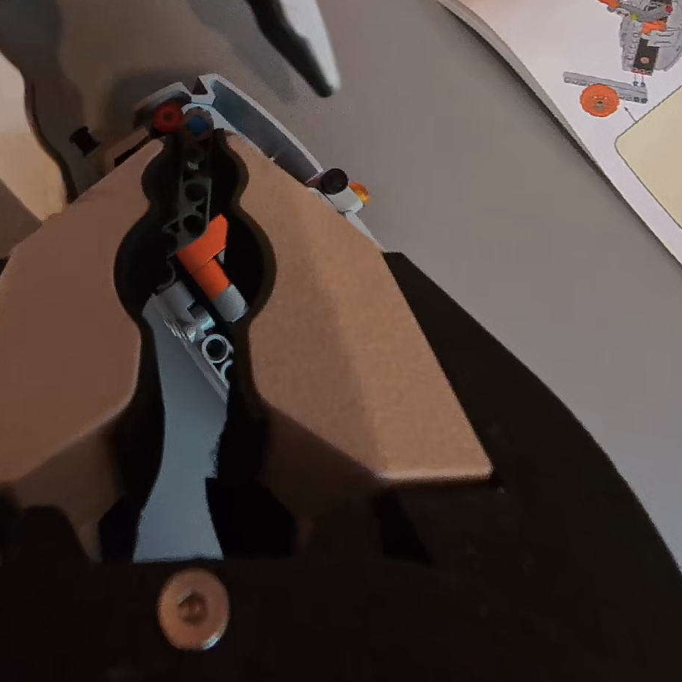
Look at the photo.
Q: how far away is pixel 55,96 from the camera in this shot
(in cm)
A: Maybe 20.2cm.
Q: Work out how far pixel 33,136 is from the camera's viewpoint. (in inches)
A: It's roughly 4.8in from the lens.
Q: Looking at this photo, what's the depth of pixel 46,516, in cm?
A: Depth: 6.1cm.
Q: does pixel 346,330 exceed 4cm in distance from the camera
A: Yep
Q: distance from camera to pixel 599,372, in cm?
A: Roughly 24.9cm from the viewpoint.
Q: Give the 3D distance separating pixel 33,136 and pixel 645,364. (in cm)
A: They're about 22.4cm apart.
